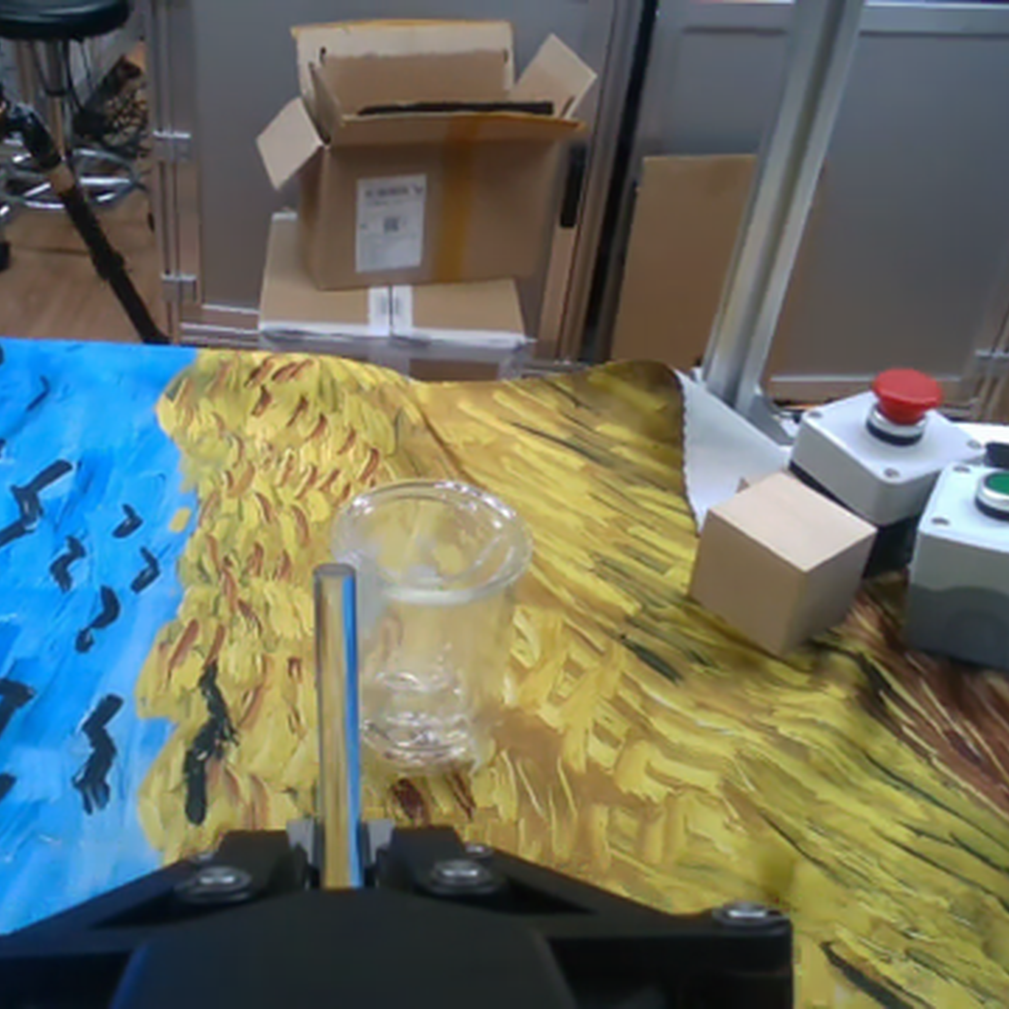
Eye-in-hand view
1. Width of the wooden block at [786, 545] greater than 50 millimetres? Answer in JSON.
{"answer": true}
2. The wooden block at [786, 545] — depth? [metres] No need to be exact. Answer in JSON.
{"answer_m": 0.62}
